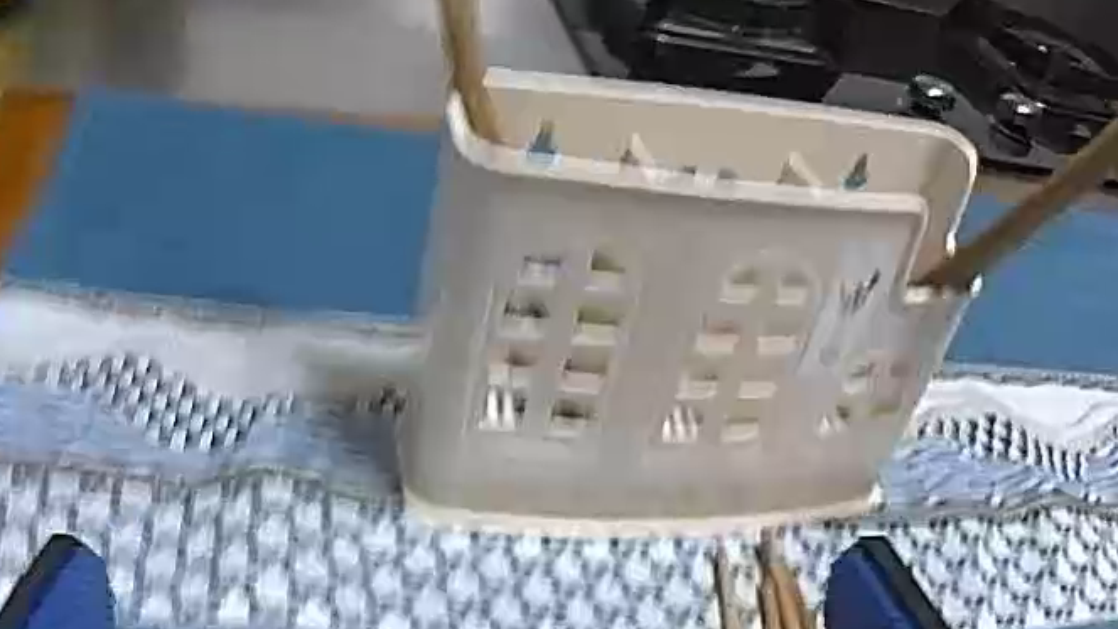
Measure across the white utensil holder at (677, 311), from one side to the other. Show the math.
Physical span ≈ 15.4 cm
Opposite edges: (664, 526), (717, 94)
Span in pixels = √((717 - 664)² + (526 - 94)²) = 435 px
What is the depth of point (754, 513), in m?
0.375
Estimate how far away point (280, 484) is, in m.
0.354
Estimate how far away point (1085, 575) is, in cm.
36.6
